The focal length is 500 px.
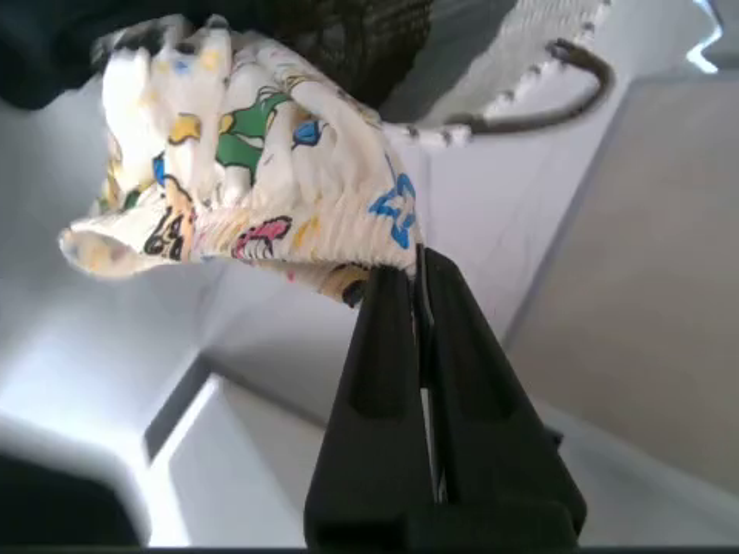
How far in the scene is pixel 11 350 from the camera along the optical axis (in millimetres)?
648

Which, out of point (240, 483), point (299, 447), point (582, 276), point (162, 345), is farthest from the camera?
point (582, 276)

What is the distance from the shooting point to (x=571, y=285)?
1.053 meters

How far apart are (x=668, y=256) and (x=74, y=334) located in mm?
1020

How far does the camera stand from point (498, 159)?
3.308 feet

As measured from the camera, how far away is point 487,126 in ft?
1.257

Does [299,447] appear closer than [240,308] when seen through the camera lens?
Yes

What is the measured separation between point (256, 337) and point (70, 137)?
38.5 centimetres

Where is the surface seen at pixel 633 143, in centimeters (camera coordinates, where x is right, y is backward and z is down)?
(59.1, -111.3, -29.8)

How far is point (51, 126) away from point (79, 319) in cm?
25.4

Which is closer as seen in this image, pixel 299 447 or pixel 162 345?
pixel 299 447

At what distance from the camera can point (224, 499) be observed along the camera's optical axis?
0.515m

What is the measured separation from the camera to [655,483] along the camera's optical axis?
797 mm

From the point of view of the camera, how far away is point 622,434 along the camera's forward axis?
0.860 meters

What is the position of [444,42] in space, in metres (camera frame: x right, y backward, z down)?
(0.098, -0.652, -0.307)

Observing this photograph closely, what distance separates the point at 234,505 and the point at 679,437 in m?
0.706

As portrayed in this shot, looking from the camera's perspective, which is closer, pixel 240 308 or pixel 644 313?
pixel 240 308

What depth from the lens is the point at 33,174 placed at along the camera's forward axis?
62.5cm

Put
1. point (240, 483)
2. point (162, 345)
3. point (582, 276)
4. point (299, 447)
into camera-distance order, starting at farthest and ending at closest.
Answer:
1. point (582, 276)
2. point (162, 345)
3. point (299, 447)
4. point (240, 483)

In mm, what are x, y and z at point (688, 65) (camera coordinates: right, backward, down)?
(818, -1266, -542)

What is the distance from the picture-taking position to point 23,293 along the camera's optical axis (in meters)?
0.643

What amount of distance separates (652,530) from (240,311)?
0.734 meters

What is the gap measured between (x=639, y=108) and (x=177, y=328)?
3.589 feet
